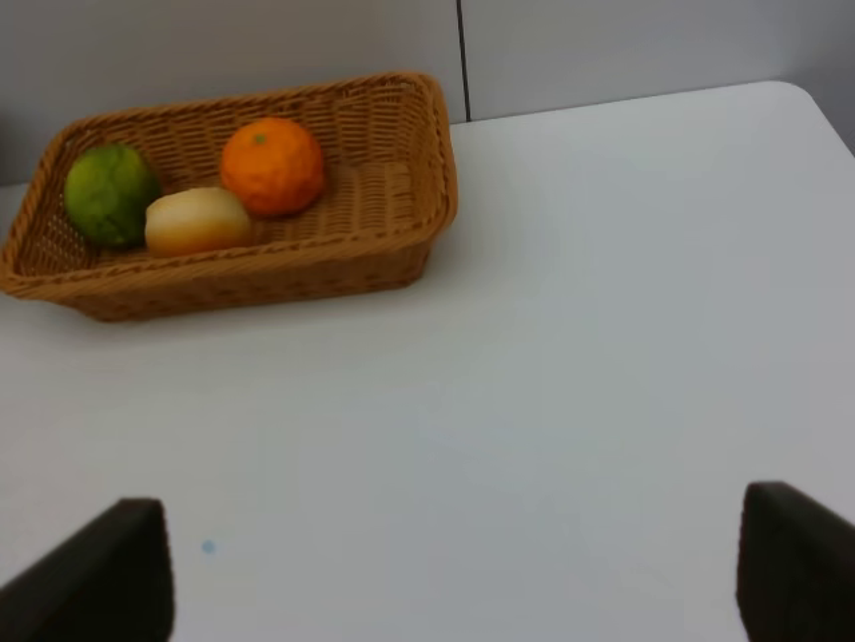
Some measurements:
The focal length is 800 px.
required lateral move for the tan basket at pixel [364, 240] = left
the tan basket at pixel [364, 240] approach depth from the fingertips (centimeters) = 37.0
